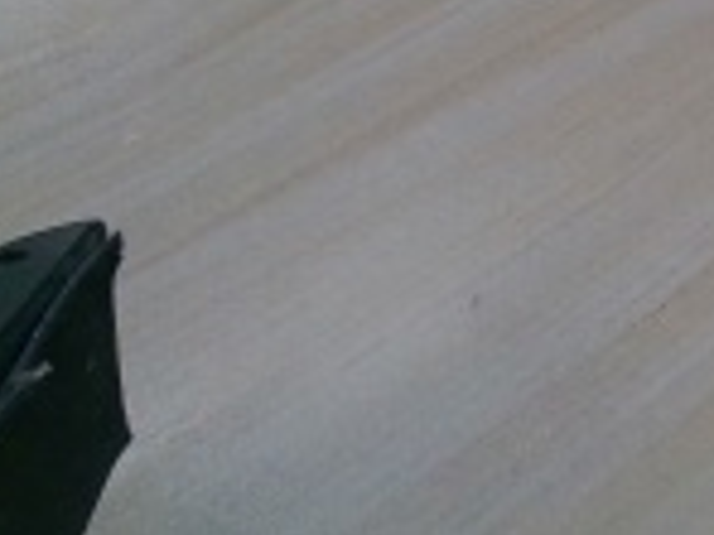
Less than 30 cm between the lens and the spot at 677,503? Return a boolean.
True
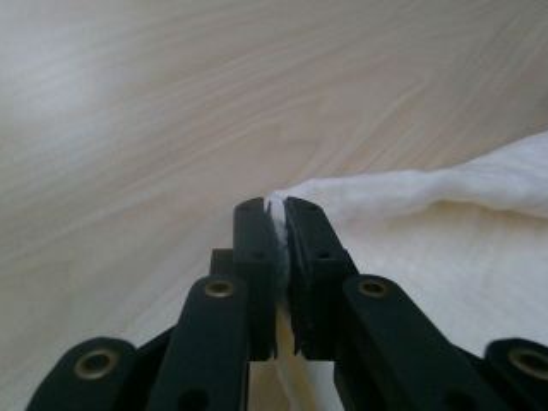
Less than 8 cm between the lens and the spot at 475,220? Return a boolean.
False
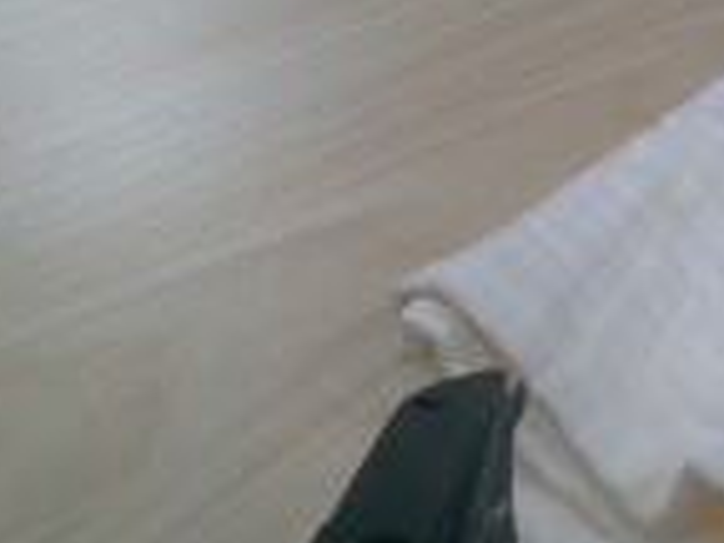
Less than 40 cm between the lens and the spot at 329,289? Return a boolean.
True
